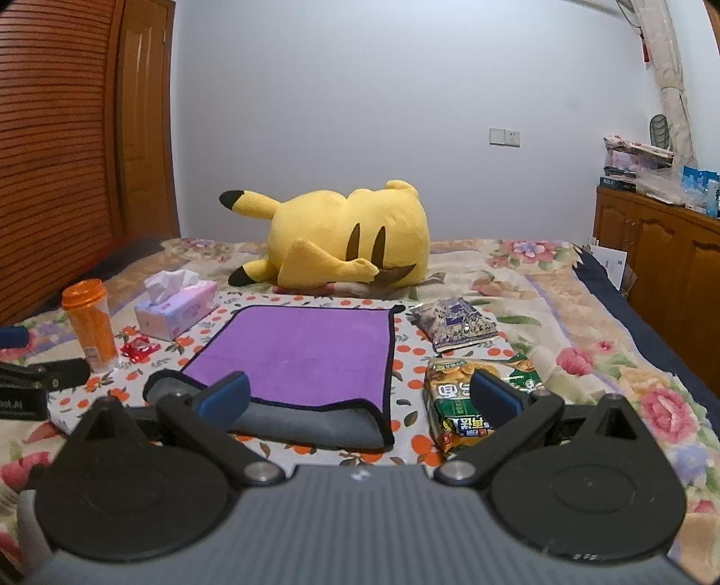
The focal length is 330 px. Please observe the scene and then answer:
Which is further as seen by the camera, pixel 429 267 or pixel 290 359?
pixel 429 267

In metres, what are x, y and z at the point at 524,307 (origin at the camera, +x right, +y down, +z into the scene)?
(0.346, 0.025, 0.653)

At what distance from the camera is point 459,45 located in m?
1.369

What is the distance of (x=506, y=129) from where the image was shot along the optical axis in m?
1.513

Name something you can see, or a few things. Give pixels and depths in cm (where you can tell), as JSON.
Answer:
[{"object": "green snack bag", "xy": [465, 401]}, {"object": "purple packet", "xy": [455, 322], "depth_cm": 52.4}]

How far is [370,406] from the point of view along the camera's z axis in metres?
0.330

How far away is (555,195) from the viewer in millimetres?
1592

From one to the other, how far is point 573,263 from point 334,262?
72.4 centimetres

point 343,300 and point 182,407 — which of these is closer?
point 182,407

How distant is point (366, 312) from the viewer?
620mm

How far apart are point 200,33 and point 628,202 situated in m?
2.679

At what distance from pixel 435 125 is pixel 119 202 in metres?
1.519

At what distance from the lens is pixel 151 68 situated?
1.387 m

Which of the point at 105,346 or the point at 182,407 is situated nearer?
the point at 182,407

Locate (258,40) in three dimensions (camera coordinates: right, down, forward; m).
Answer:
(-0.614, -1.514, 1.477)

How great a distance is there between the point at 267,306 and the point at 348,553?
0.642 metres

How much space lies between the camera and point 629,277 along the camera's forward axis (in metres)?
1.226

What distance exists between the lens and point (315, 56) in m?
1.497
